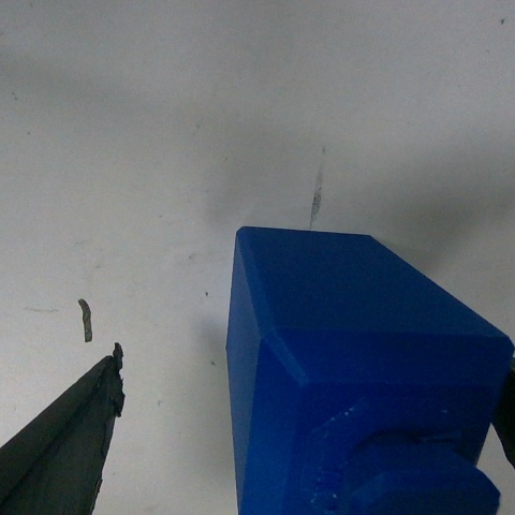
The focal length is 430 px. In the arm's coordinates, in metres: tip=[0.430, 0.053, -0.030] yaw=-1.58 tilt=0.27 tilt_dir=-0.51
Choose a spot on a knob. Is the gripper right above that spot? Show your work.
Knob: at (416, 484)
Spot straight below the gripper: (277, 358)
Offset right in the image: about 0.013 m
Offset up in the image: about 0.001 m
Image right, in the arm's axes = (cos(yaw), sin(yaw)) = (cos(-1.58), sin(-1.58)) = (-0.009, -1.000)
Image up, in the arm's axes = (-sin(yaw), cos(yaw)) = (1.000, -0.009)
Move = offset right * image right + offset up * image up = 0.013 * (-0.009, -1.000) + 0.001 * (1.000, -0.009) = (0.001, -0.013) m
New position = tip + move = (0.430, 0.053) + (0.001, -0.013) = (0.431, 0.040) m
Distance to move = sqrt(0.001^2 + (-0.013)^2) = 0.013 m
Lined up (within 0.02 m)? 0.013 < 0.02, so yes
